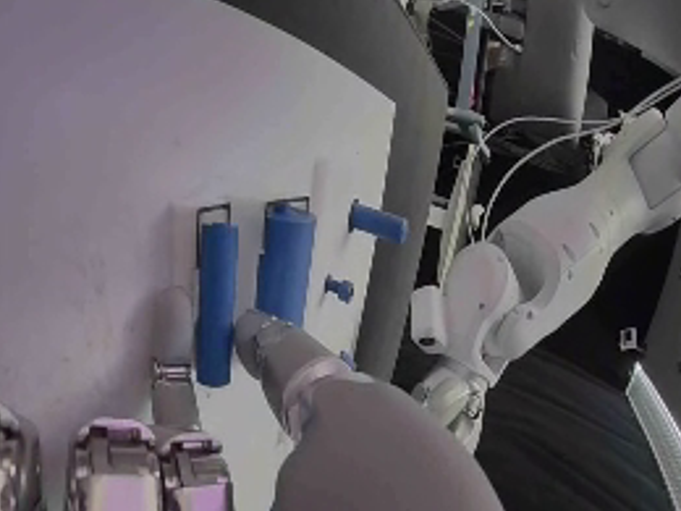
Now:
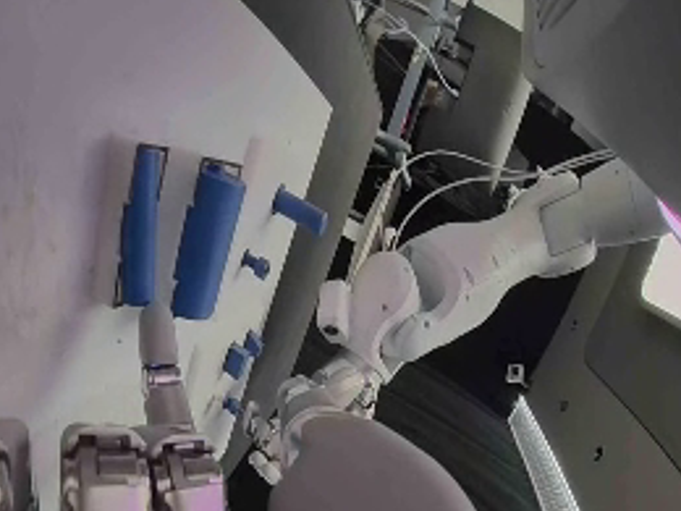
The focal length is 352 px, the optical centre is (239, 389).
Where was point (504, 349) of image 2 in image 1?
[614, 314]
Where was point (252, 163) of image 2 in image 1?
[320, 189]
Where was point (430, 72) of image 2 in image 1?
[488, 33]
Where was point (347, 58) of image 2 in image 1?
[400, 46]
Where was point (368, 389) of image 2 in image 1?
[473, 397]
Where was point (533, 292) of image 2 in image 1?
[638, 248]
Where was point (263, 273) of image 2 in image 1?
[347, 296]
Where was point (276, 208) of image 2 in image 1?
[352, 224]
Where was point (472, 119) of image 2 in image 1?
[541, 71]
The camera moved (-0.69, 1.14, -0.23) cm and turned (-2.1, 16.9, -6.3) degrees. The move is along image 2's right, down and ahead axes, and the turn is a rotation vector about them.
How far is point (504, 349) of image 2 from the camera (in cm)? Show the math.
Match in image 1: (614, 314)
Lens distortion: too large to triangulate
Depth ≈ 239.2 cm
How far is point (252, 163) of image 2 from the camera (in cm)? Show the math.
Match in image 1: (320, 189)
Lens distortion: too large to triangulate
Depth ≈ 21.1 cm
